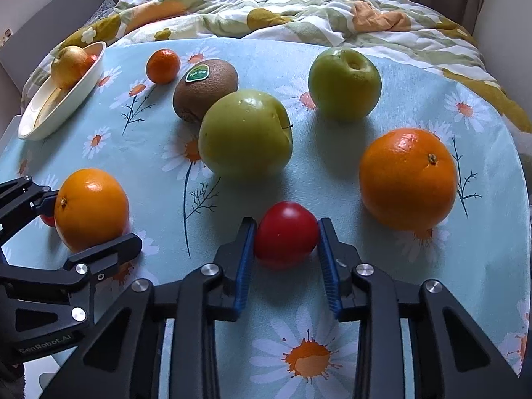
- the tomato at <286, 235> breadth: 30 mm
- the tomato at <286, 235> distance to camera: 106 mm
